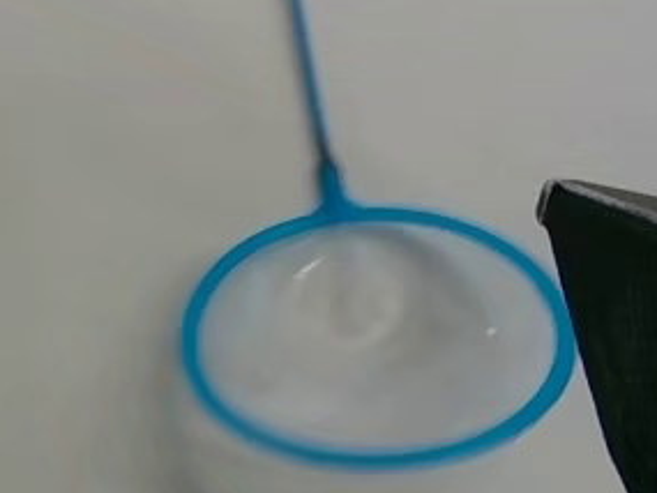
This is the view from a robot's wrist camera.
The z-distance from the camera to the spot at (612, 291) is 4 inches.
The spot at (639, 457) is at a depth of 3 inches.
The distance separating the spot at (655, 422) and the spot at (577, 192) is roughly 1 inch.
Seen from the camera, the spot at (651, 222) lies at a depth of 3 inches.
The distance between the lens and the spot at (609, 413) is 4 inches.
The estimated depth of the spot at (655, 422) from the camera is 3 inches.
